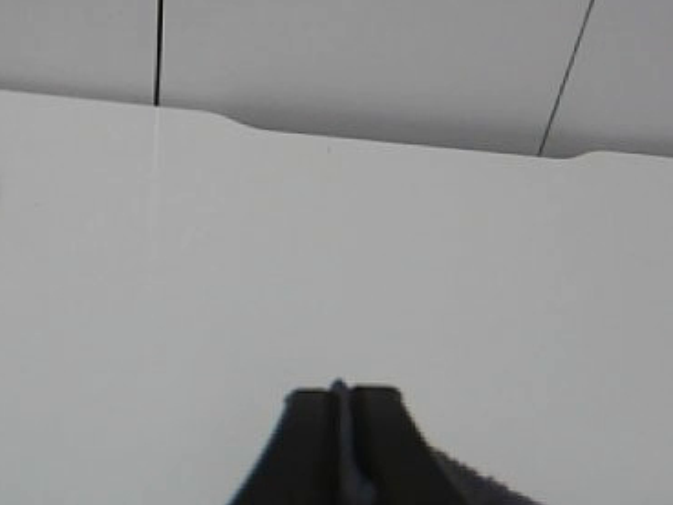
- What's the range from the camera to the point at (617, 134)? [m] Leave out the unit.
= 0.975
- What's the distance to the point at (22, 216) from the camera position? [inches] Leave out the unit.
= 28.1
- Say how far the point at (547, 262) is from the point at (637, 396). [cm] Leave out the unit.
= 15.5
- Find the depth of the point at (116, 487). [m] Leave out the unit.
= 0.533
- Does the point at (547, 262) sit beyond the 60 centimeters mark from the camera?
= yes
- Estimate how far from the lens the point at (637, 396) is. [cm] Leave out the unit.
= 66.5
